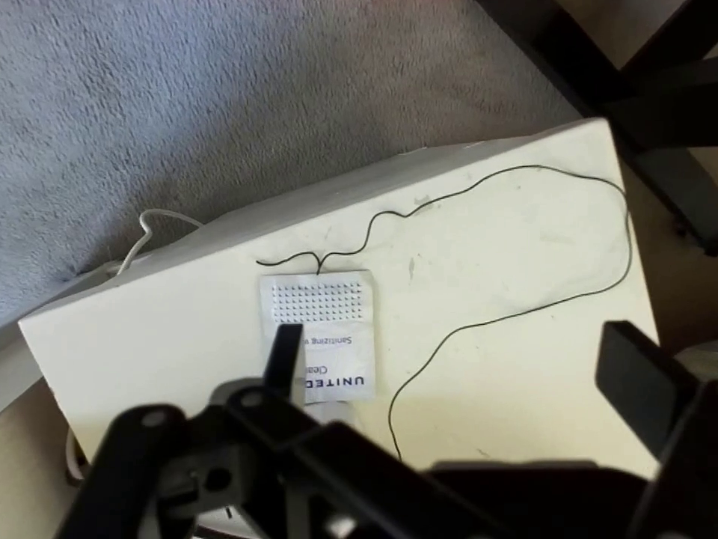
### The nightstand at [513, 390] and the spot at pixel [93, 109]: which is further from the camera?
the spot at pixel [93, 109]

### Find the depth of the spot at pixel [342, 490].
approximately 3.2 in

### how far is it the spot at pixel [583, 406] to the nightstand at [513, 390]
approximately 1.9 in

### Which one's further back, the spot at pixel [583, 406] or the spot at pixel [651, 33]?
the spot at pixel [651, 33]

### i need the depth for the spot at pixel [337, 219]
approximately 12.2 in

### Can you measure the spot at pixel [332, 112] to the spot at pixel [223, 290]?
approximately 27.2 in

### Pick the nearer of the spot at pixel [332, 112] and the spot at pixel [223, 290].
the spot at pixel [223, 290]

